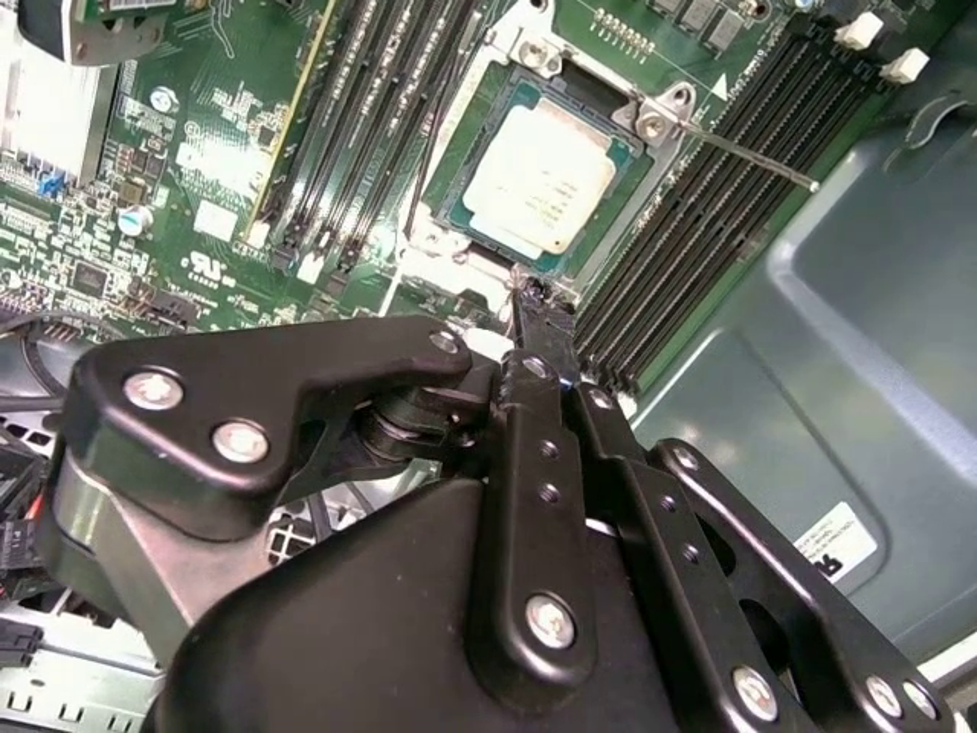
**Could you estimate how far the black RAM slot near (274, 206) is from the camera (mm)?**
About 206 millimetres.

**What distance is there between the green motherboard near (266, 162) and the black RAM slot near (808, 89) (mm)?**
About 184 millimetres.

